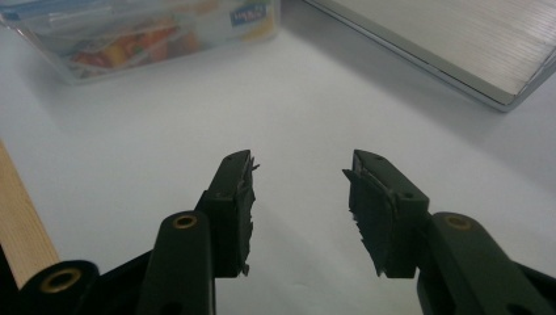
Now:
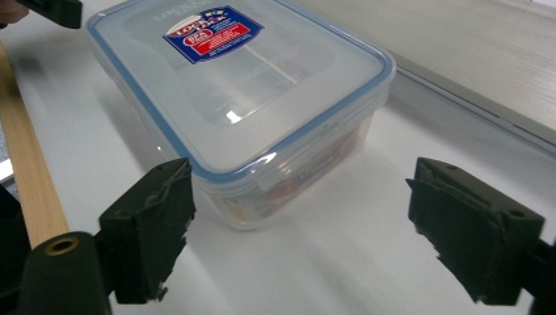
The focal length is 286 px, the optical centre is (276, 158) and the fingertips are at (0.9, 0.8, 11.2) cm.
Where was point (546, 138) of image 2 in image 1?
[468, 83]
